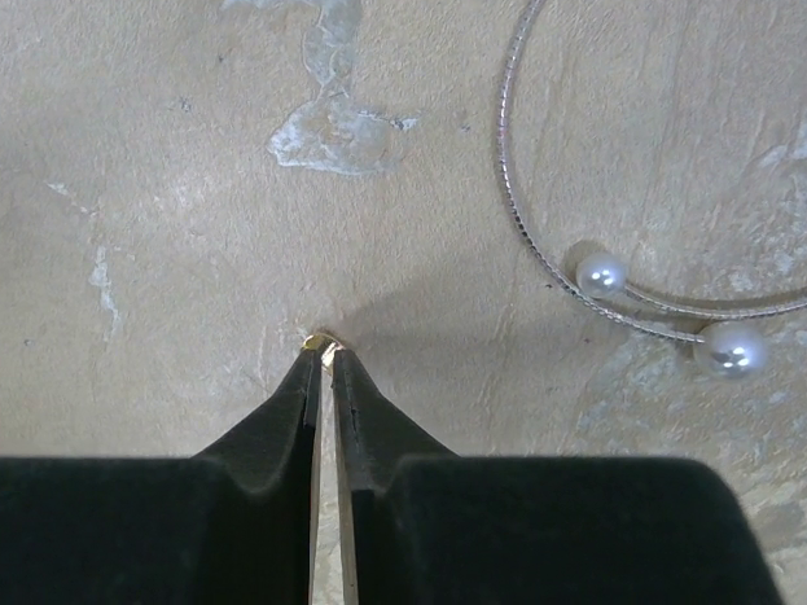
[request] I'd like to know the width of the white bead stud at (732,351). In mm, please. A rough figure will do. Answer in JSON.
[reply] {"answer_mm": 18}
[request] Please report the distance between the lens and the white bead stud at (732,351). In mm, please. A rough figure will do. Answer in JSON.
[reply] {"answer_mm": 146}
